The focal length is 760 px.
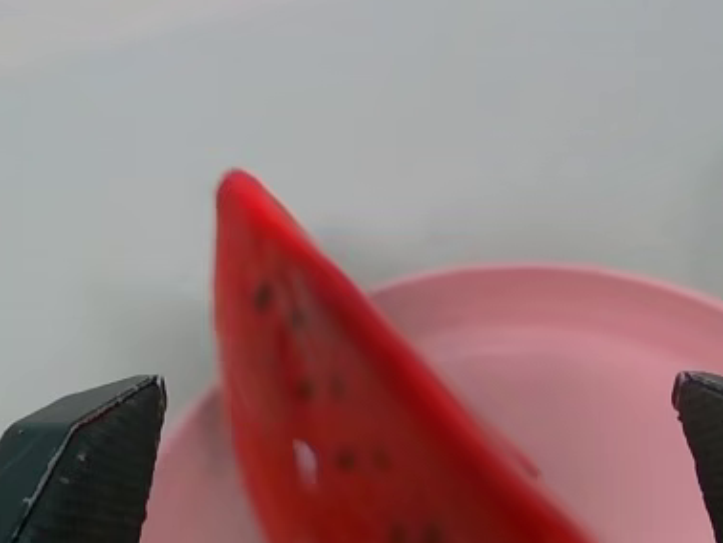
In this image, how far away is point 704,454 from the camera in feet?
0.31

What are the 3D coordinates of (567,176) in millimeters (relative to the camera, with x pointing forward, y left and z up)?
(259, -70, 32)

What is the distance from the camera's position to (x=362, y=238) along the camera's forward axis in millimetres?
249

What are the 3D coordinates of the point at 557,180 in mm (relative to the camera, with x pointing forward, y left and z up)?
(259, -66, 30)

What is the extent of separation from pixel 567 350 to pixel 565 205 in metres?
0.06

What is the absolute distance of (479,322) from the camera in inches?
8.39

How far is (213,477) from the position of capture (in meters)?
0.18

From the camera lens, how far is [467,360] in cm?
20.6

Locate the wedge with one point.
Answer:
(393, 505)

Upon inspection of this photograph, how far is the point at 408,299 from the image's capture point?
214 millimetres

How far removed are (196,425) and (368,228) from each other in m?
0.09

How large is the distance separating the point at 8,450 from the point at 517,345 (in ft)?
0.51

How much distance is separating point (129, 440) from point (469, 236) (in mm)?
172

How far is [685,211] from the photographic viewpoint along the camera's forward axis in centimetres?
24.2

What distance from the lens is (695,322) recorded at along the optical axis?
0.651 feet
